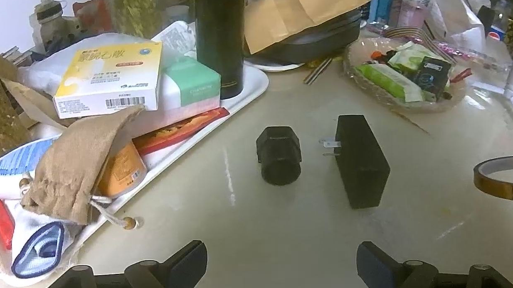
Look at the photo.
Any idea how wide the black cylindrical adapter is?
(A) 8.0 cm (B) 4.2 cm (C) 2.2 cm
(B) 4.2 cm

Along the viewing direction, how far away is the black cylindrical adapter?
(A) 28.8 cm (B) 62.8 cm
(A) 28.8 cm

How long would the black cylindrical adapter be if I held it up to a ruler?
(A) 1.8 cm (B) 4.0 cm (C) 2.7 cm (D) 6.0 cm
(D) 6.0 cm

If I'm looking through this camera, how far away is the black-and-yellow rectangular charger block?
(A) 26.4 cm (B) 6.7 cm (C) 13.3 cm
(A) 26.4 cm

